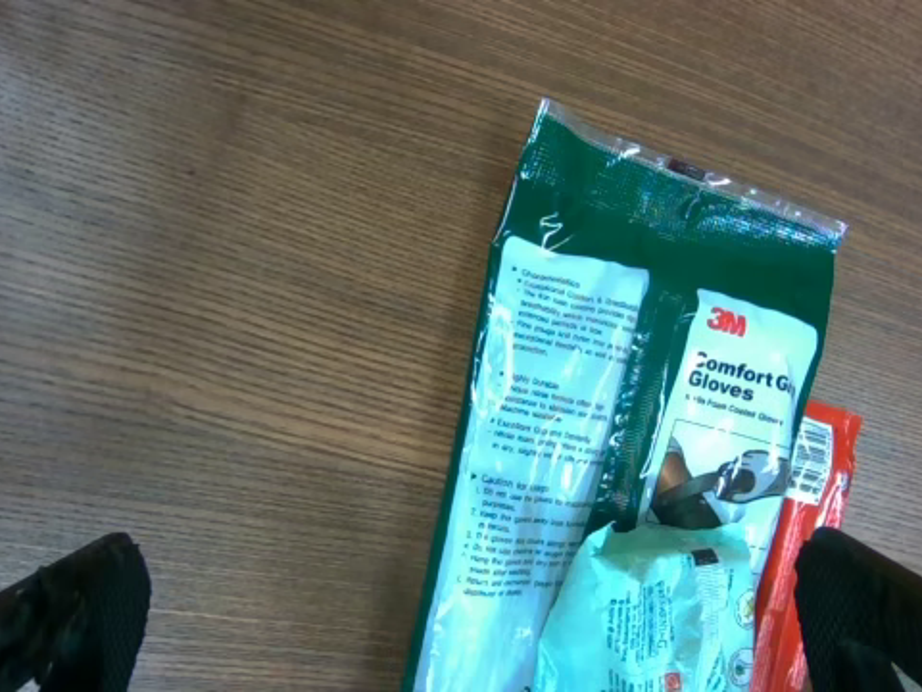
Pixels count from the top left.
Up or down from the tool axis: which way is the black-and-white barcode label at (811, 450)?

Go down.

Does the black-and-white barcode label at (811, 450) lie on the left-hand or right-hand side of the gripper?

Right, that's it.

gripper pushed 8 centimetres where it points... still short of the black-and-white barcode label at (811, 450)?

Yes.

